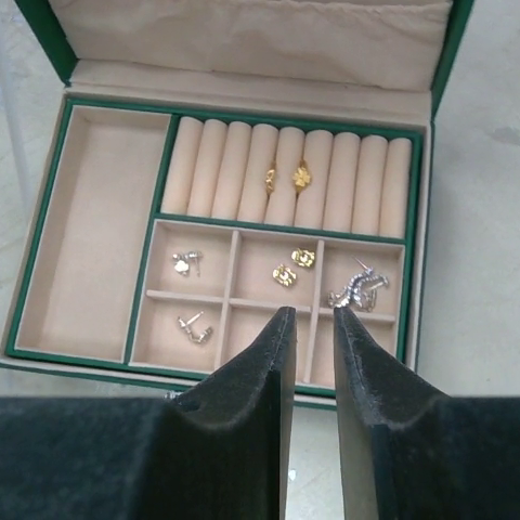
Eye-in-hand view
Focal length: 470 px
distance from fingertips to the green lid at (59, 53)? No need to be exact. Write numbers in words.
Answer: twenty-four centimetres
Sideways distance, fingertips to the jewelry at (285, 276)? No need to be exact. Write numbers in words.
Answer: two centimetres left
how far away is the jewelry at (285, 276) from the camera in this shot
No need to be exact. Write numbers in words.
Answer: twenty-seven centimetres
